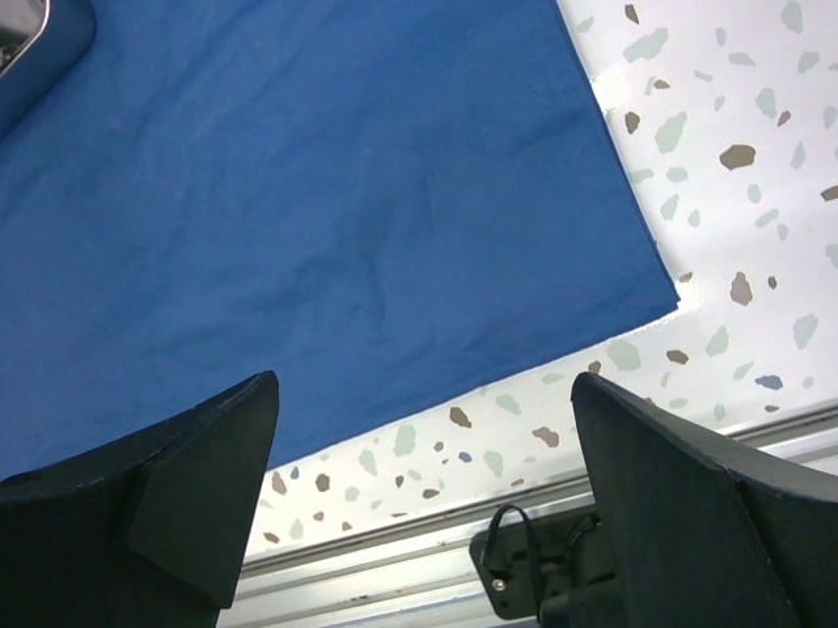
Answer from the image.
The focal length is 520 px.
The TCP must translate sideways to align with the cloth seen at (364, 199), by 4.3 cm to the left.
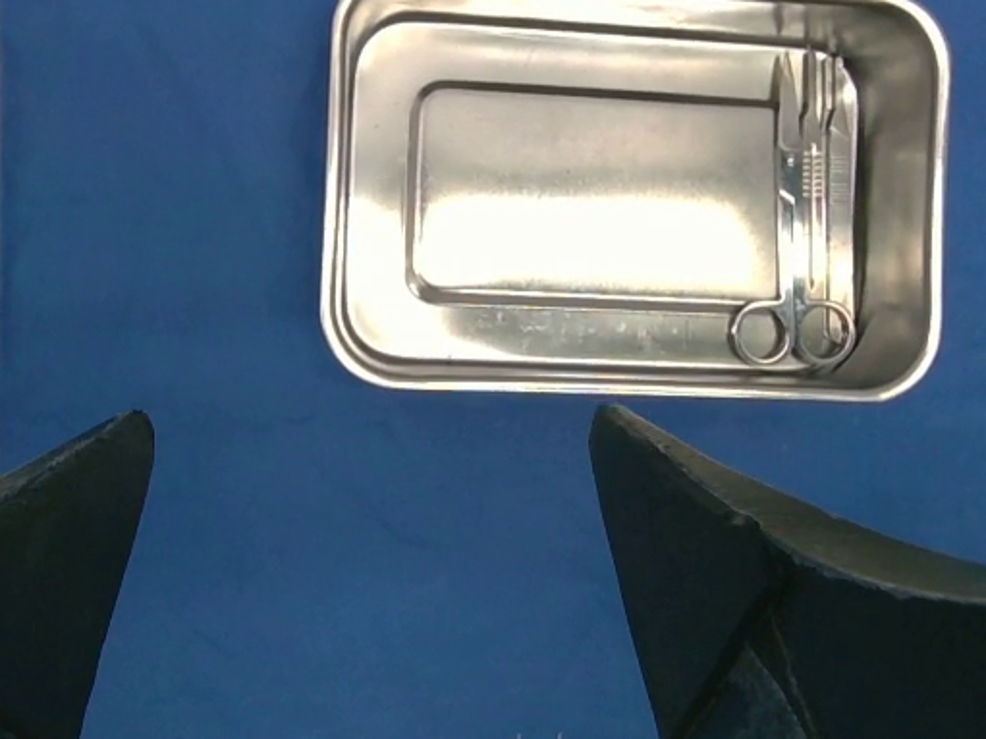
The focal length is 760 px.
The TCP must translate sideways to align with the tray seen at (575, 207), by 7.9 cm to the right.
